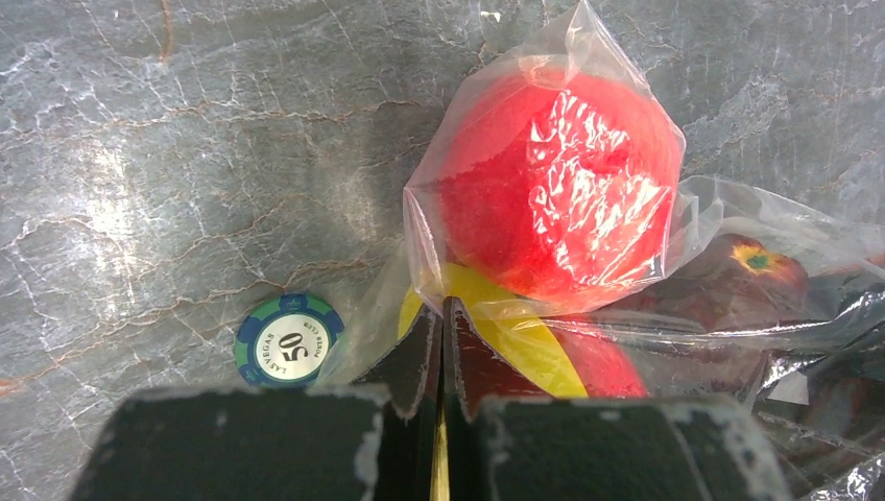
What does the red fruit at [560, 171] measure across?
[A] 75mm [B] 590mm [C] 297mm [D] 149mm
A
